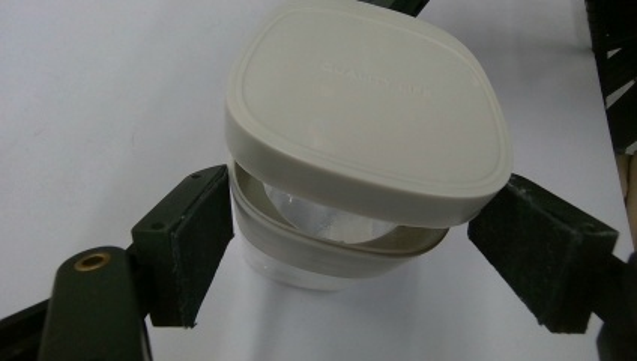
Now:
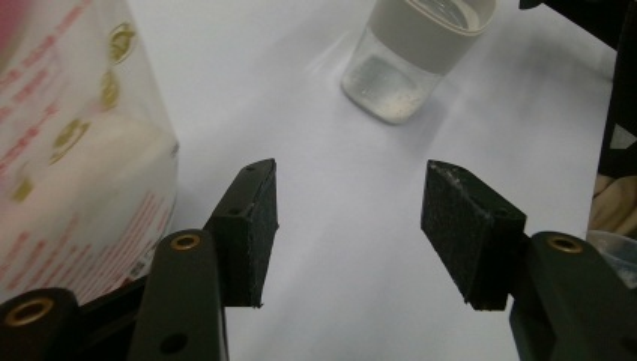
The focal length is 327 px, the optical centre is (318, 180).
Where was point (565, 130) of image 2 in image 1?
[566, 151]
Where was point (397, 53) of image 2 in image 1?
[306, 270]
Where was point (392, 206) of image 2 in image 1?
out of view
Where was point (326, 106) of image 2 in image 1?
[235, 304]
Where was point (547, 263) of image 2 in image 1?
on the gripper
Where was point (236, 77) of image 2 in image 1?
hidden
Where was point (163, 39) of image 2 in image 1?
out of view
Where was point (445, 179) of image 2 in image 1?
on the gripper
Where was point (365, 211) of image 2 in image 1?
out of view
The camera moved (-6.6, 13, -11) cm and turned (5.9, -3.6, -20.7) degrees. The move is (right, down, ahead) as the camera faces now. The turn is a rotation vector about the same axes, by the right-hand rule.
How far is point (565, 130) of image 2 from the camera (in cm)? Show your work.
Match in image 1: (566, 151)
Lens distortion: small
Without the rotation = (566, 151) rotated by (-5.9, 3.6, 20.7) degrees = (590, 282)
Disparity in y = 282 − 130 = 152 px
Pixels from centre = 282 − 180 = 102 px
Depth = (focal length × move down − pixels from centre × move ahead) / disparity = (327 × 13 − 102 × (-11)) / 152 = (4251 − (-1122)) / 152 = 5373 / 152 = 35.3 cm
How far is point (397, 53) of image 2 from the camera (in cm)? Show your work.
Match in image 1: (306, 270)
Lens distortion: small
Without the rotation = (306, 270) rotated by (-5.9, 3.6, 20.7) degrees = (288, 300)
Disparity in y = 300 − 53 = 247 px
Pixels from centre = 300 − 180 = 120 px
Depth = (focal length × move down − pixels from centre × move ahead) / disparity = (327 × 13 − 120 × (-11)) / 247 = (4251 − (-1320)) / 247 = 5571 / 247 = 22.6 cm
